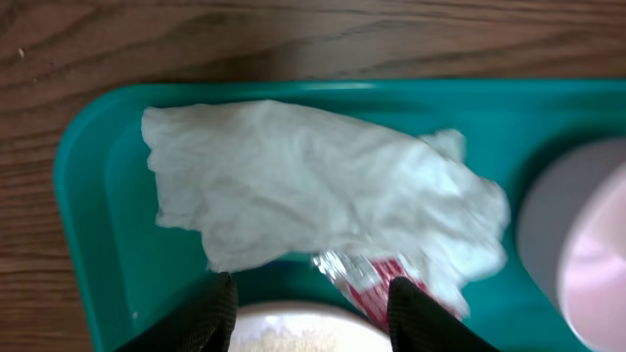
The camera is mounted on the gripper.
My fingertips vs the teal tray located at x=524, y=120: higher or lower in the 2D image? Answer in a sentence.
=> The fingertips are lower in the 2D image.
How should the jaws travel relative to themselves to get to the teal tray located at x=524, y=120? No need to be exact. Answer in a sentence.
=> Using the gripper's own axes, the move from the fingertips to the teal tray located at x=524, y=120 is 12 cm to the right, 2 cm up and 10 cm forward.
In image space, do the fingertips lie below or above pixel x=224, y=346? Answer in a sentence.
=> The fingertips appear above pixel x=224, y=346 in the image.
